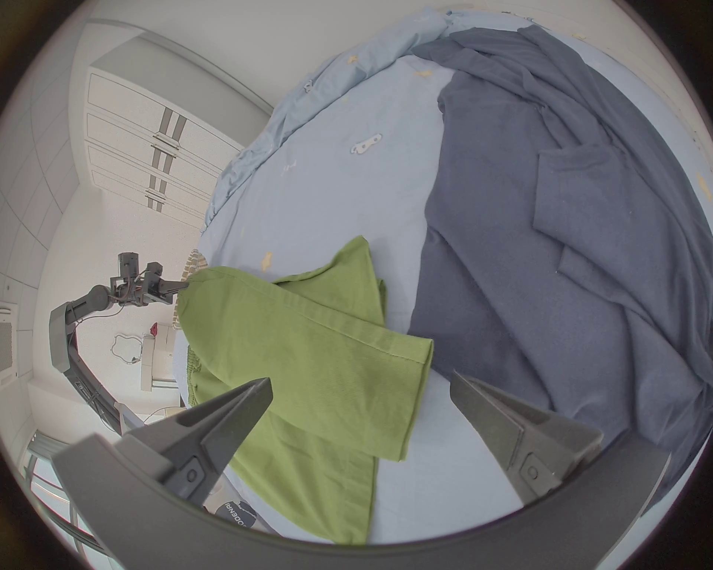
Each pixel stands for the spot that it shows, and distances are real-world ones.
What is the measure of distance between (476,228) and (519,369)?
8.9cm

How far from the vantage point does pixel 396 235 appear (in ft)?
0.54

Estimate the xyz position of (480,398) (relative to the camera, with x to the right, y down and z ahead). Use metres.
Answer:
(0.051, 0.046, 0.063)

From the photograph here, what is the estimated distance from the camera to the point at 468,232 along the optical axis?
11.3cm

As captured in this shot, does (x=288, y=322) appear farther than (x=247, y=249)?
No

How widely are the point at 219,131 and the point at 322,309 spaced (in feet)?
4.95

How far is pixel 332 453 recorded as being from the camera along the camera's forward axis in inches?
5.21

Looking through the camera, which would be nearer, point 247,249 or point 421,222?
point 421,222

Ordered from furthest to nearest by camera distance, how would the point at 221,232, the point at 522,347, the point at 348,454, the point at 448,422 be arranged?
the point at 221,232 > the point at 348,454 > the point at 448,422 > the point at 522,347

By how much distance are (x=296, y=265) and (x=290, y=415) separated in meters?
0.17

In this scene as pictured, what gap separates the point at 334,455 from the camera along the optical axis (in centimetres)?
13.1

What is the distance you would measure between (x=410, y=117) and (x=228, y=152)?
1.48 m

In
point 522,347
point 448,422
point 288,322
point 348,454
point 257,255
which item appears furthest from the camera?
point 257,255

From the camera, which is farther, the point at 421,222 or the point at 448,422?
the point at 421,222

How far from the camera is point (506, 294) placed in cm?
8.9

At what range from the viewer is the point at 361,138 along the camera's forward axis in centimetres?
24.7

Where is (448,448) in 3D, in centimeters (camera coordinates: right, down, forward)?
(6.0, 10.5, 9.3)

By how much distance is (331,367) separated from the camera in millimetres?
133

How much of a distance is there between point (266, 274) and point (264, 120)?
5.411 feet

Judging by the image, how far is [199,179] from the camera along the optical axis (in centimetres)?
121.7

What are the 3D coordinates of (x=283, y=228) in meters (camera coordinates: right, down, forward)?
(-0.119, -0.094, 0.299)

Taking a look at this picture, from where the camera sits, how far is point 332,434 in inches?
4.74

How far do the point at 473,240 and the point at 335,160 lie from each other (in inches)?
9.99
